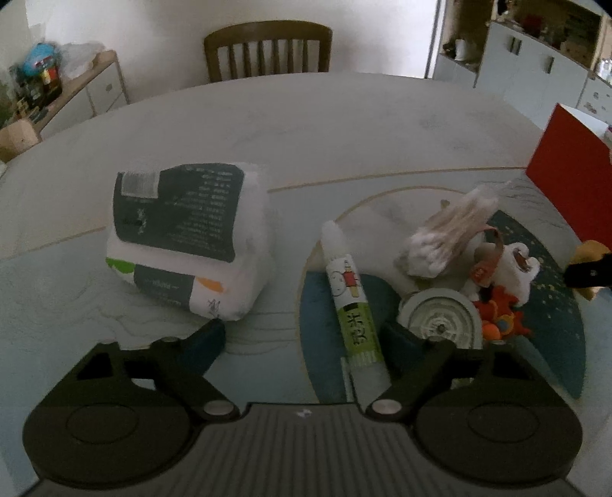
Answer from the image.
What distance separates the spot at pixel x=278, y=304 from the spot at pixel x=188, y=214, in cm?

I get 7.5cm.

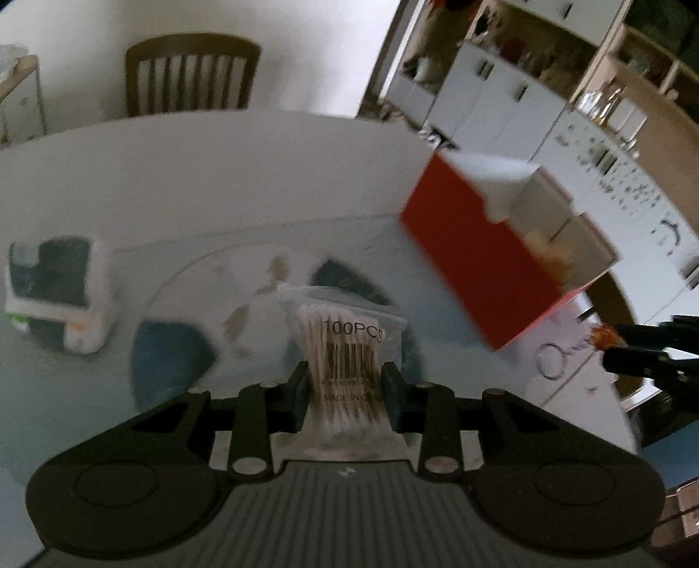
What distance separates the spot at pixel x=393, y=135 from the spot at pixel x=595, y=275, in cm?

I get 44.5cm.

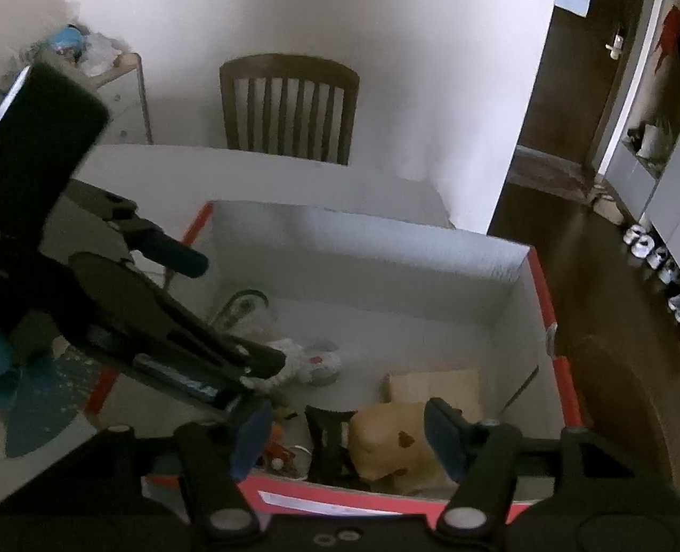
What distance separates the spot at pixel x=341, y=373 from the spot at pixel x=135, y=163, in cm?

I get 52.1cm.

